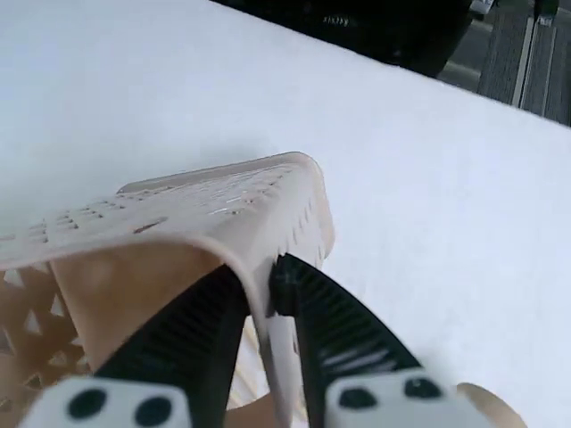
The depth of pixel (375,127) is 35.0cm.
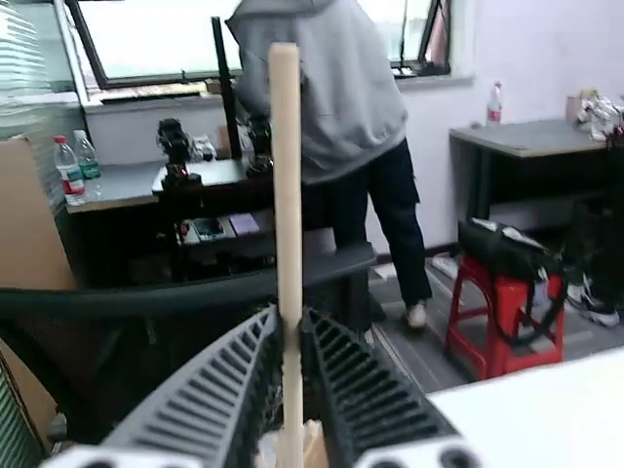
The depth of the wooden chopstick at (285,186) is 11.3cm.
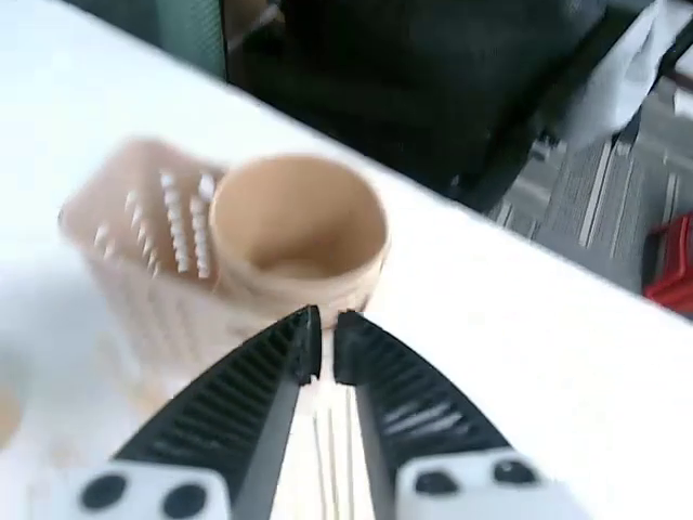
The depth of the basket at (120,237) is 26.4cm.
